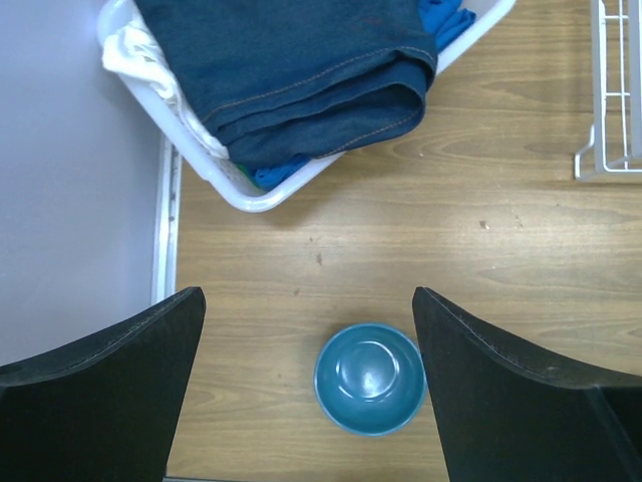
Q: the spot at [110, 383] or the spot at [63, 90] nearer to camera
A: the spot at [110, 383]
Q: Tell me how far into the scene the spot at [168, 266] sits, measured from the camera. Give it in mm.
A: approx. 484 mm
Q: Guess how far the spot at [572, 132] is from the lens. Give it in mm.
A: approx. 454 mm
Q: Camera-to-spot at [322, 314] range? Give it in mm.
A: approx. 456 mm
